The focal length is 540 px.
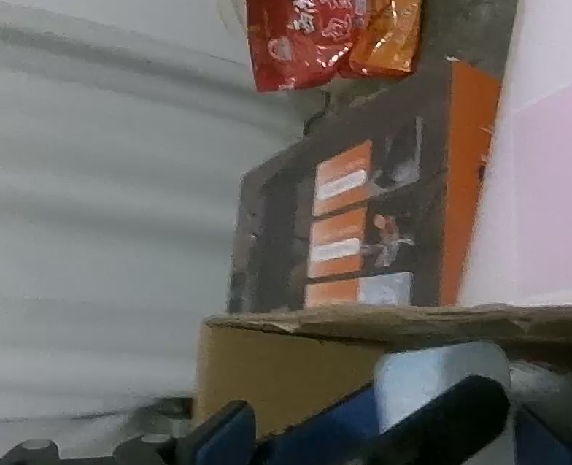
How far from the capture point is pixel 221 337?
296 mm

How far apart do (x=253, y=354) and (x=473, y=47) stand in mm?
964

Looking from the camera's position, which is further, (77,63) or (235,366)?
(77,63)

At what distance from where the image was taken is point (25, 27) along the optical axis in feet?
4.52

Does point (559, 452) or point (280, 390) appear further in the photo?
point (280, 390)

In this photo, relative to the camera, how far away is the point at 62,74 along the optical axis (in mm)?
1436

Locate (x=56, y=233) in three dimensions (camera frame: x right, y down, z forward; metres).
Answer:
(-0.597, -0.011, 1.335)

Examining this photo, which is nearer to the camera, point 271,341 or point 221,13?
point 271,341

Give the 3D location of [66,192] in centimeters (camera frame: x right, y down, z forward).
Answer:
(-58.6, -11.6, 137.1)

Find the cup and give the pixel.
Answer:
[439, 379]

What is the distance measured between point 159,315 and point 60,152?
1.695 ft

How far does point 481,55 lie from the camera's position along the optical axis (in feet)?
3.35

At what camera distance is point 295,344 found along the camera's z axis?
307 mm

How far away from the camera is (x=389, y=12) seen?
122.4cm

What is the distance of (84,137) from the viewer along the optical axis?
1.43m

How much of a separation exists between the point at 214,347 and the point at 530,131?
0.21 metres

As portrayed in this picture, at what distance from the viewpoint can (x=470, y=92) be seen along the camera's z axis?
0.43 m

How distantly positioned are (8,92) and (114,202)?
1.489 feet
